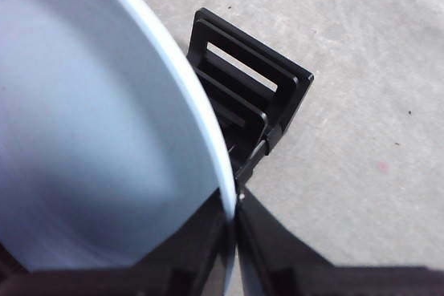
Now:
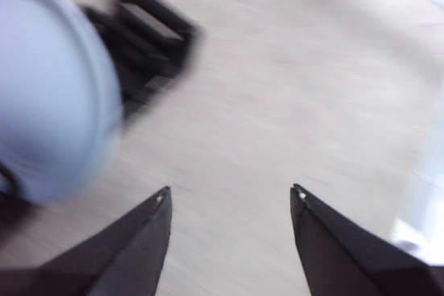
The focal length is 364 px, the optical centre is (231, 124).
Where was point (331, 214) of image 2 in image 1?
on the gripper
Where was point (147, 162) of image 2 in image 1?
hidden
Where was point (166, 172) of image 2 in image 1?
hidden
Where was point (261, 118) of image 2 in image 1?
[395, 192]
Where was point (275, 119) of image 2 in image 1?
[414, 193]
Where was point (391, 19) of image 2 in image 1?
out of view
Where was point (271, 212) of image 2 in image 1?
out of view
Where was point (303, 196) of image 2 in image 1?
on the gripper
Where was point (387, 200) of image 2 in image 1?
out of view
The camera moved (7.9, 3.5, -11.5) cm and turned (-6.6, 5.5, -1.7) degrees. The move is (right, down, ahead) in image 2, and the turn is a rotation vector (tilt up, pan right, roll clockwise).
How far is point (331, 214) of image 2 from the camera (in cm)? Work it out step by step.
In image 1: it moves with the camera, so can't triangulate
Depth ≈ 10.7 cm
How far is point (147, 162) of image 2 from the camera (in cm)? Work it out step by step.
In image 1: hidden, so can't triangulate
Depth ≈ 40.3 cm
